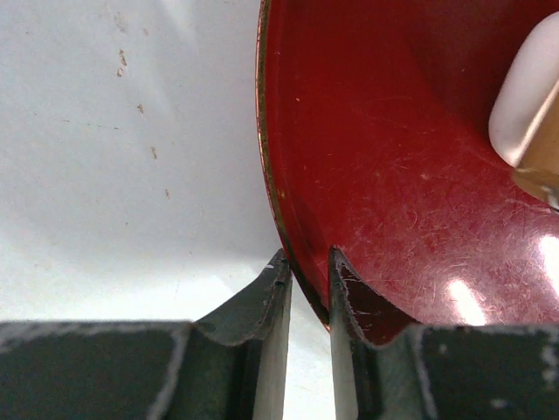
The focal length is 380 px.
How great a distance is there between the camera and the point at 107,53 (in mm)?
124

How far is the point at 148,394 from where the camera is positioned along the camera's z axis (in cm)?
3.1

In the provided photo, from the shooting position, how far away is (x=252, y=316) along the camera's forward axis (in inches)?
3.26

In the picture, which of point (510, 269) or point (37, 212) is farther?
point (510, 269)

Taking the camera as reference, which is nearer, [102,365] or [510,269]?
[102,365]

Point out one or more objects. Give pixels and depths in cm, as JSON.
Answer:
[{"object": "plate", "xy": [396, 219], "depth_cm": 15.5}]

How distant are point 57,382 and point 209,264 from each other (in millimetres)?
116

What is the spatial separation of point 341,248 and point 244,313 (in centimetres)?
7.5

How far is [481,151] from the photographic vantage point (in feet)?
0.513

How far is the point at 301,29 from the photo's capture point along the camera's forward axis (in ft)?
0.419

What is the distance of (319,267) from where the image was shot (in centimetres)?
15.3

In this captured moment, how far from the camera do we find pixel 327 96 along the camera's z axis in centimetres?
13.5

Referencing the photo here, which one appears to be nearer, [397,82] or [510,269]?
[397,82]

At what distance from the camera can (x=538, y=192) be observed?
0.148m

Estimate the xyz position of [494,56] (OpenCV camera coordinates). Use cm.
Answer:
(8.8, -6.3, 14.6)

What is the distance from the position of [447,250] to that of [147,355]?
15.9 cm

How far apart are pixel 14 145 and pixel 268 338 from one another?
0.354 ft

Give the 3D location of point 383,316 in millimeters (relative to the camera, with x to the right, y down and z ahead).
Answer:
(23, 23, 80)
